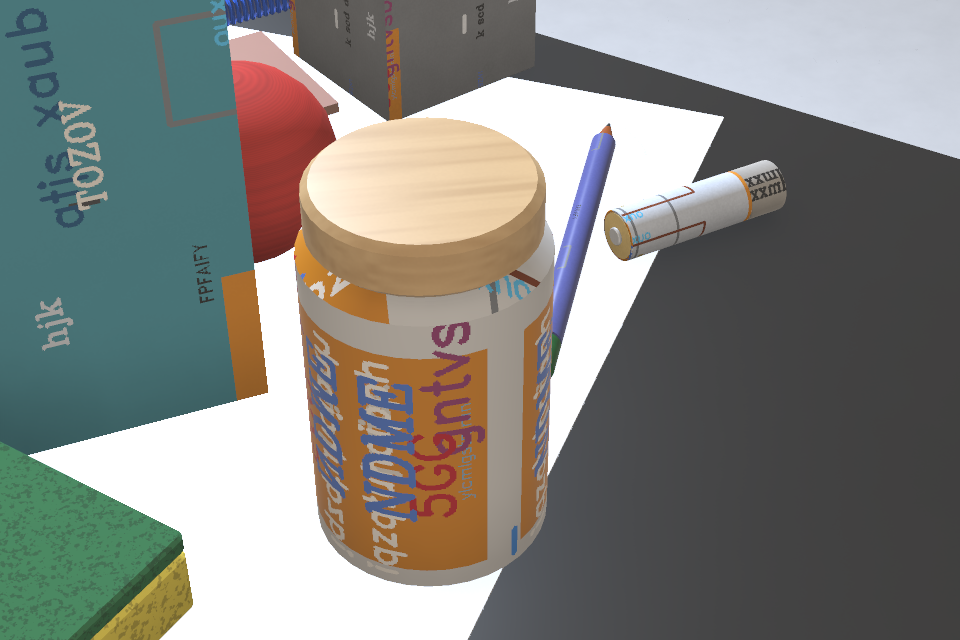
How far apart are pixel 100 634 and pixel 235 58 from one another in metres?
0.318

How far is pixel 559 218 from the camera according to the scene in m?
0.569

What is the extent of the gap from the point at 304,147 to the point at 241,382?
81mm

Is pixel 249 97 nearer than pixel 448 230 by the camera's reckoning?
No

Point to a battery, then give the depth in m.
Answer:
(694,210), 0.546 m

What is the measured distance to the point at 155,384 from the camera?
0.475 m

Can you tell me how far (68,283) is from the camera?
443 millimetres

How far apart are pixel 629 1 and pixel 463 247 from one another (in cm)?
215.3

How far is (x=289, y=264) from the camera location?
1.797ft

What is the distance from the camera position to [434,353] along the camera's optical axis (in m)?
0.375

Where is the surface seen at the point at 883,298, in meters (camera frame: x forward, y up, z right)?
(0.533, 0.007, 0.135)

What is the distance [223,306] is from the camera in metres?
0.468

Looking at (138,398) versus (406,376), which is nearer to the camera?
(406,376)

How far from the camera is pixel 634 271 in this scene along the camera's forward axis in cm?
54.4

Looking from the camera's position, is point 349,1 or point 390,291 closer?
point 390,291

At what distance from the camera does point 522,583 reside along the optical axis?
0.434 metres

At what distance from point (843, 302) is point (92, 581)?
265 mm

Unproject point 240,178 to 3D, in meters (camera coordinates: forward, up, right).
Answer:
(0.445, 0.039, -0.067)
